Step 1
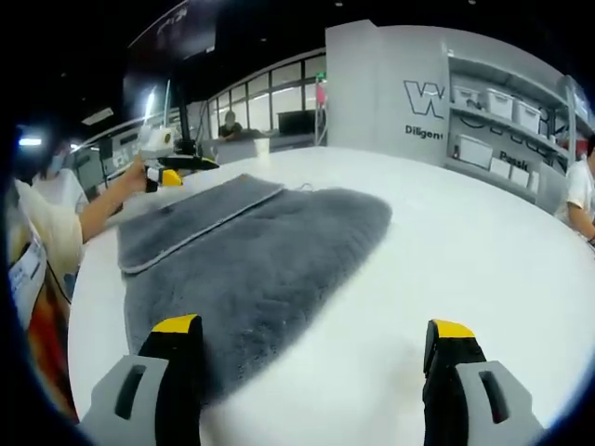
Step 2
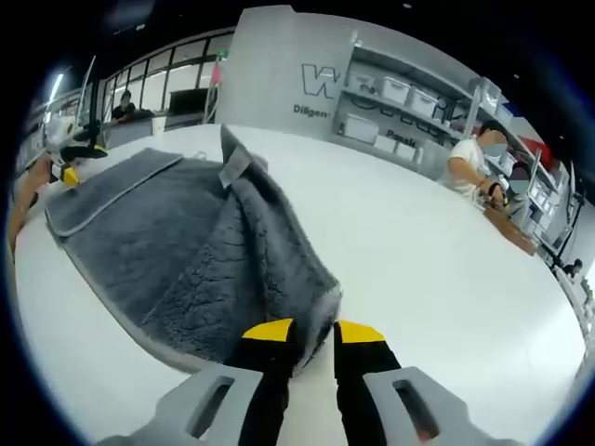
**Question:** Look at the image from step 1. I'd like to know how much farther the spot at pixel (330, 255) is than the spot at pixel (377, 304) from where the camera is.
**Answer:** I'd say 0.054 metres.

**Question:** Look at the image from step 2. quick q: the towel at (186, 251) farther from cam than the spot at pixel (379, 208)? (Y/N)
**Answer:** N

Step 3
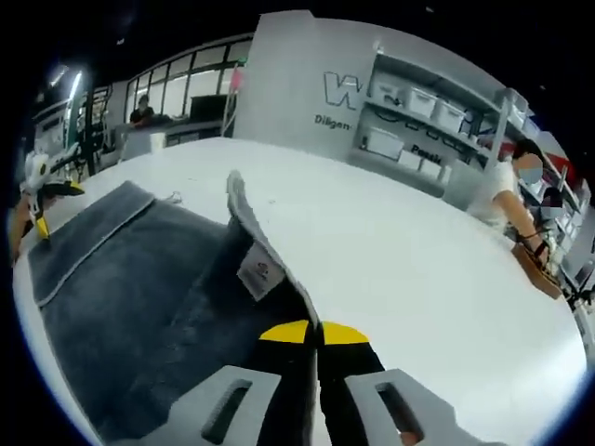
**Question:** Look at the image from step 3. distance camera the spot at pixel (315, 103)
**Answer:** 2.144 metres or so.

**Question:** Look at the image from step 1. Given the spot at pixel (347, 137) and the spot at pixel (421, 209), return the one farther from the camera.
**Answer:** The farther one is the spot at pixel (347, 137).

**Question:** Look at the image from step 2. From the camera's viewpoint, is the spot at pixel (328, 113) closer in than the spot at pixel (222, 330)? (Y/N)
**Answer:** N

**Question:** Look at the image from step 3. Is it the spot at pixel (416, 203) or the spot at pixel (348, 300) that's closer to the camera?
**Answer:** That would be the spot at pixel (348, 300).

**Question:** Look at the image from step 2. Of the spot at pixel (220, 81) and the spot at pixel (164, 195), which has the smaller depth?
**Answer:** It looks like the spot at pixel (164, 195) is nearer.

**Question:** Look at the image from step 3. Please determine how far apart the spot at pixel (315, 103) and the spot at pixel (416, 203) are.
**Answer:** I'd say 2.206 metres.

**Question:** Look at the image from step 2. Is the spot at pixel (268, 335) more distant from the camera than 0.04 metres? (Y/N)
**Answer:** Y

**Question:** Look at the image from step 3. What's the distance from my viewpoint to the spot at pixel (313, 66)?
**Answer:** The depth is 1.871 metres.

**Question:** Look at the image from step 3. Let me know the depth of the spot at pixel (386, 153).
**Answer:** Its depth is about 1.893 metres.

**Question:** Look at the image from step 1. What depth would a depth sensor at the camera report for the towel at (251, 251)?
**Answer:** It's 0.213 metres away.

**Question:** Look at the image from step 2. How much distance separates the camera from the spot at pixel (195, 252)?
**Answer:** 0.155 metres from the camera.

